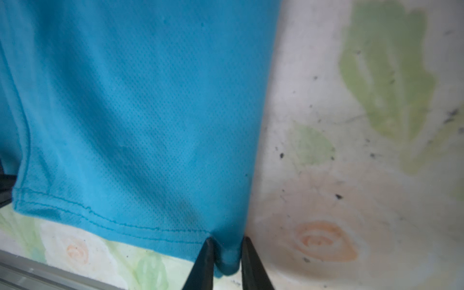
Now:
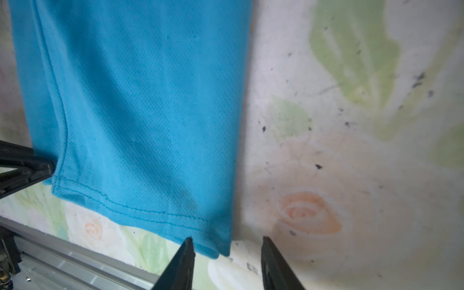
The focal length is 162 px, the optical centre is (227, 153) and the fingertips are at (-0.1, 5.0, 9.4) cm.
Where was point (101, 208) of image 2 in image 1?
[83, 222]
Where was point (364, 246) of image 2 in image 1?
[378, 273]
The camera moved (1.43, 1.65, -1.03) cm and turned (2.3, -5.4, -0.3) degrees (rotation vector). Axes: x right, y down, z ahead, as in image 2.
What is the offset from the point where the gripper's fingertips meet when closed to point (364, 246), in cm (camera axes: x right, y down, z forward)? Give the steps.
Same point in image 1: (378, 273)
Lens distortion: small
Corrected for the turn = (378, 273) rotated by (-2.3, 5.4, 0.3) degrees = (415, 298)
Parallax in y = 298 - 246 = 52 px
Pixels from centre = 298 - 153 = 145 px
Depth = (focal length * move down - pixels from centre * move ahead) / parallax = (162 * 1.65 - 145 * (-1.03)) / 52 = (267.3 - (-149.35)) / 52 = 416.65 / 52 = 8.0 cm
Right of the camera: about 6.8 cm
Down from the camera: about 4.3 cm
From the fingertips = (right, down, depth) - fingertips = (6.8, 4.3, 8.0) - (-0.1, 5.0, 9.4) = (6.9, -0.7, -1.4) cm
Between the fingers? no
